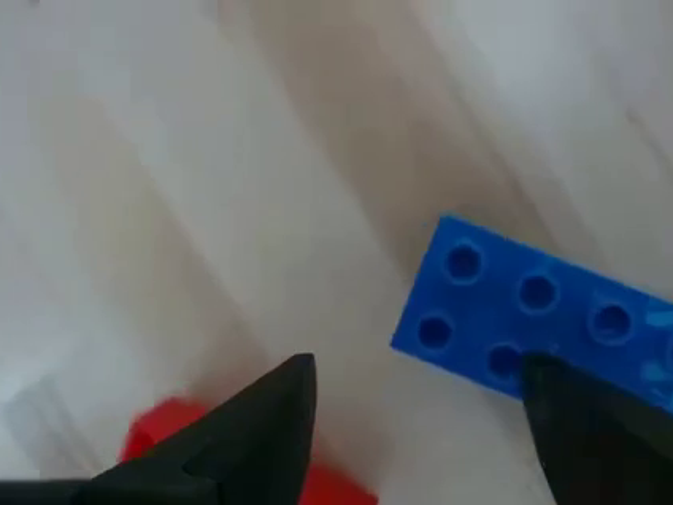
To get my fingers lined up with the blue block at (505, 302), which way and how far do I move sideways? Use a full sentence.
The lateral offset of the blue block from the gripper fingertips is 1.6cm right.
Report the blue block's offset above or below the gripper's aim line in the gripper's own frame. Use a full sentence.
In the gripper frame, the vertical correction needed to align with the blue block is 1.5cm up.
